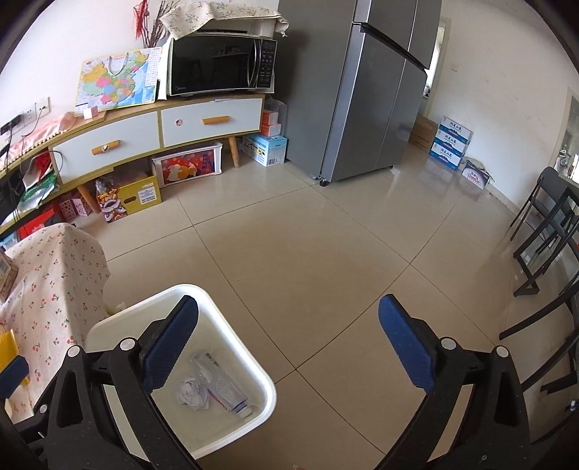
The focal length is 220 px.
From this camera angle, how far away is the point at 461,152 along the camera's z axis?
185.2 cm

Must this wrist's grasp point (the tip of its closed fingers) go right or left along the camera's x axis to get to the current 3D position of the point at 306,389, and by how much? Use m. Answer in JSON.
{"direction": "right", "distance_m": 0.038}

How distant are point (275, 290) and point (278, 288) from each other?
1.1cm

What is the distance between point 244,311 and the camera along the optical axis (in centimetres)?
55.9

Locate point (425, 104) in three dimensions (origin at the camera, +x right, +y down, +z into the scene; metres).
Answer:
(1.751, -1.701, 2.126)

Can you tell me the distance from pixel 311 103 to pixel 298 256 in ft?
2.344

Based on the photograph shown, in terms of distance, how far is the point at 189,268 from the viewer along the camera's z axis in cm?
63.0

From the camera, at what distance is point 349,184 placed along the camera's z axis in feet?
3.750

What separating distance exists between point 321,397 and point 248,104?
110.5 centimetres

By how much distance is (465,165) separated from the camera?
1931mm

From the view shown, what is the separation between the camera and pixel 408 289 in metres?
0.678

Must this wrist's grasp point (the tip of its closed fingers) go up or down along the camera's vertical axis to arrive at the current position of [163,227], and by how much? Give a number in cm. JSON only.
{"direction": "up", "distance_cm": 6.9}

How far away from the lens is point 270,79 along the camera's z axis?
81.0 cm

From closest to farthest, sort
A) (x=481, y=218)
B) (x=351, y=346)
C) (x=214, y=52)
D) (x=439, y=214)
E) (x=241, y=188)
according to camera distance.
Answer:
(x=351, y=346)
(x=214, y=52)
(x=241, y=188)
(x=439, y=214)
(x=481, y=218)

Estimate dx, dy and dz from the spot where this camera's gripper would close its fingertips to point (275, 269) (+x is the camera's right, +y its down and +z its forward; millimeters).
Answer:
(-44, 67, 549)

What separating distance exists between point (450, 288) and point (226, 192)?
102.4cm

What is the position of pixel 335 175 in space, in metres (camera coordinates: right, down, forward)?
(0.218, -0.289, 1.030)

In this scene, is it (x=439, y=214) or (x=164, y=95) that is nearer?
(x=164, y=95)

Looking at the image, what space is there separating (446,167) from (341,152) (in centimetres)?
187.5

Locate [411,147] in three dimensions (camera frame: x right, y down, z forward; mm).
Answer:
(1404, -1025, 2162)

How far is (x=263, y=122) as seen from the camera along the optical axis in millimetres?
1051

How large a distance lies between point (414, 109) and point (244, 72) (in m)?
1.116

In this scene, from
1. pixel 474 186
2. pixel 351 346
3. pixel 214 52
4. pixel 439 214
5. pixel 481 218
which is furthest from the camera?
pixel 474 186

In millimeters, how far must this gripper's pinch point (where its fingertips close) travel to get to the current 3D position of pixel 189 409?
412

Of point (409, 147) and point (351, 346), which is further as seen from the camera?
point (409, 147)

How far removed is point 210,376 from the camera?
363 millimetres

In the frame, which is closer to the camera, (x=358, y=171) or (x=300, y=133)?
(x=300, y=133)
